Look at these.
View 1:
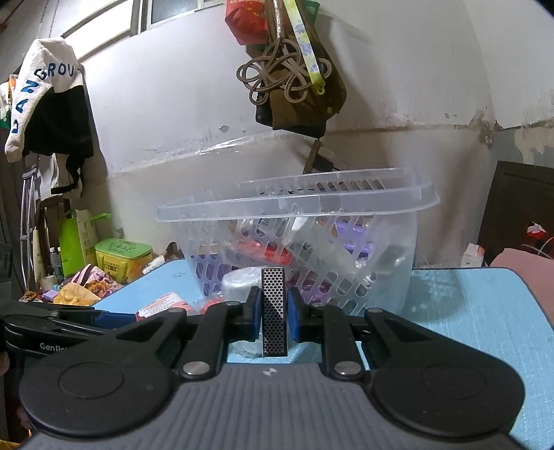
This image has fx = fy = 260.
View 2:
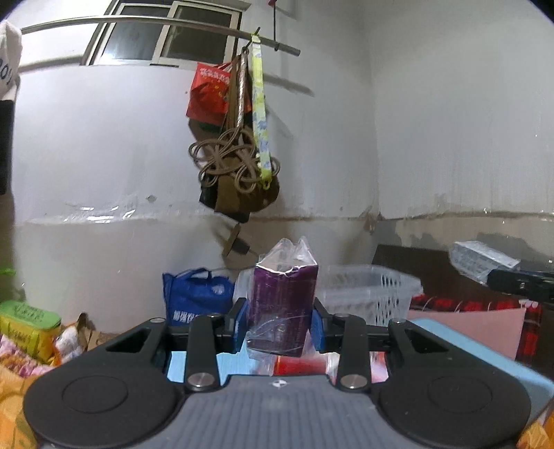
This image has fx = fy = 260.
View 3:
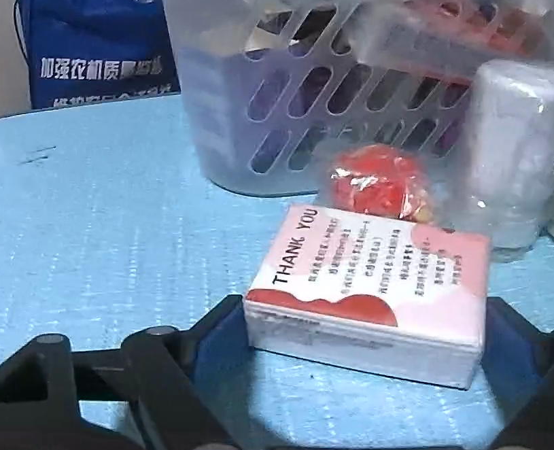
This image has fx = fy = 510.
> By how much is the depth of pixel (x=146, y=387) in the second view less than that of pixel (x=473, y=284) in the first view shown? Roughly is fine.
0.17 meters
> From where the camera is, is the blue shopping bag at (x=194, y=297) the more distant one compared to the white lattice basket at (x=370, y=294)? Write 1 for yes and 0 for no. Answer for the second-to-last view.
1
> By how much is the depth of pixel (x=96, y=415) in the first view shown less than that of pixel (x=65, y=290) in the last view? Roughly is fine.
0.15 meters
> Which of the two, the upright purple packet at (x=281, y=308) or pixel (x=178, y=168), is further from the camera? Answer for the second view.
pixel (x=178, y=168)
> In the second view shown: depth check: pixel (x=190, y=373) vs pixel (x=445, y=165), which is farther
pixel (x=445, y=165)
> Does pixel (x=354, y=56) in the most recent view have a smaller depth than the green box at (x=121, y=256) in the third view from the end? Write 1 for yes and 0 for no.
1
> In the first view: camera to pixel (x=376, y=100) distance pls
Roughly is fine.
0.83 meters
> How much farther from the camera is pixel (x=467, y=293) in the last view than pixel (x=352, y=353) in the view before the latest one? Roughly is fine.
0.06 meters
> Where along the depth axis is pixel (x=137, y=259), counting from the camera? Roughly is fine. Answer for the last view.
0.20 meters
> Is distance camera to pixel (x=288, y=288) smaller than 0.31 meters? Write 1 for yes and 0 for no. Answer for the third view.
1
